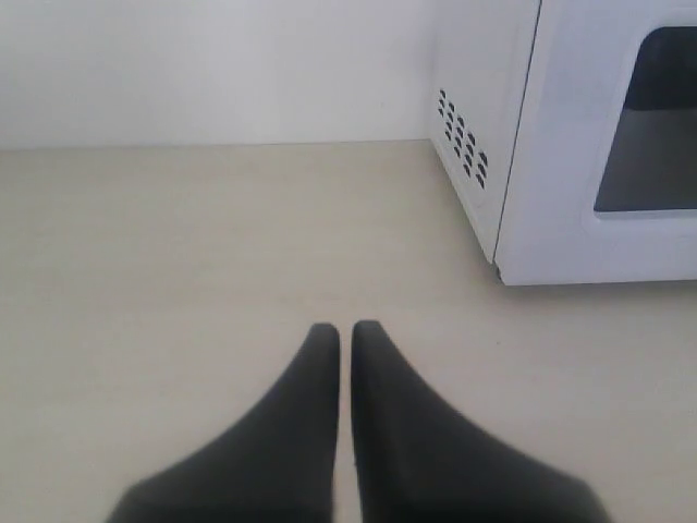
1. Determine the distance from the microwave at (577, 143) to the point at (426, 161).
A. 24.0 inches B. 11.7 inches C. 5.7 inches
B.
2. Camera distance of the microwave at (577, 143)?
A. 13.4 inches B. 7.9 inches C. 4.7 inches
A.
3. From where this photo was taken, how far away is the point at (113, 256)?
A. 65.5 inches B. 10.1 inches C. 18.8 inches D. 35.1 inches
C.
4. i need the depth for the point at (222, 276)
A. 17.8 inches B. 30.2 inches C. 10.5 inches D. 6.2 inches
A.
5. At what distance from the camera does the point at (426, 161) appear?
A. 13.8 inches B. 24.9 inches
B.
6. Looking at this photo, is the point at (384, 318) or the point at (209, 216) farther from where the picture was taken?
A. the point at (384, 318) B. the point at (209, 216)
B.
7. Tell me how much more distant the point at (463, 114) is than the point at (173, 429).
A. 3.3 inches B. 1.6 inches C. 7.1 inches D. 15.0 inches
C.
